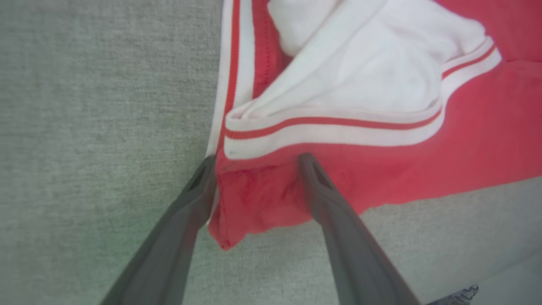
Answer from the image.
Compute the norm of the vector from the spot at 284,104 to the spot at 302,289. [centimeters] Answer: Around 11.3cm.
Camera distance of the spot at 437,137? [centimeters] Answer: Depth: 12.5cm.
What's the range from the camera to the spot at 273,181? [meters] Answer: Looks like 0.103m.
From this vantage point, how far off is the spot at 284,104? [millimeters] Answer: Maybe 95mm.
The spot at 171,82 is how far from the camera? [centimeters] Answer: About 8.9cm.
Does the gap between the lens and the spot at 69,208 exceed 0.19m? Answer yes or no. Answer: No.
